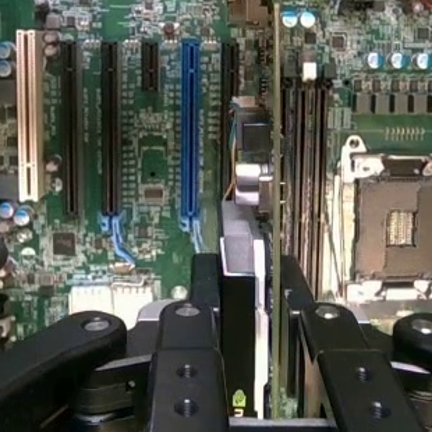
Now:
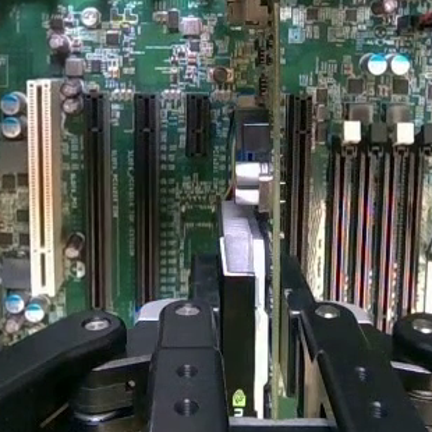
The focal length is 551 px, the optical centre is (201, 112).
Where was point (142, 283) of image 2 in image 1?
[108, 196]
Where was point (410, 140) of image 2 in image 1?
[313, 76]
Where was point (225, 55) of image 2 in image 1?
[172, 12]
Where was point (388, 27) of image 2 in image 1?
out of view
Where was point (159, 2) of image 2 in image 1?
out of view
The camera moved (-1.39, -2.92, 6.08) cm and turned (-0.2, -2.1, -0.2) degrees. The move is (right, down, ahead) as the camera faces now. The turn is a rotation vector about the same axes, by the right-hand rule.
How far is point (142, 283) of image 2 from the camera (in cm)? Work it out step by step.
Same point in image 1: (108, 196)
Lens distortion: small
Without the rotation = (108, 196) rotated by (0.2, 2.1, 0.2) degrees = (128, 193)
Disparity in y = 193 - 283 = -90 px
Pixels from centre = 193 - 112 = 81 px
Depth = (focal length · move down - pixels from centre · move ahead) / disparity = (551 · (-2.92) - 81 · 6.08) / (-90) = (-1608.92 - 492.48) / (-90) = -2101.4 / (-90) = 23.3 cm
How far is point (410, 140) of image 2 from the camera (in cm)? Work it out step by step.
Same point in image 1: (313, 76)
Lens distortion: small
Without the rotation = (313, 76) rotated by (0.2, 2.1, 0.2) degrees = (334, 74)
Disparity in x = 334 - 410 = -76 px
Pixels from centre = 334 - 201 = 133 px
Depth = (focal length · move right - pixels from centre · move ahead) / disparity = (551 · (-1.39) - 133 · 6.08) / (-76) = (-765.89 - 808.64) / (-76) = -1574.53 / (-76) = 20.7 cm
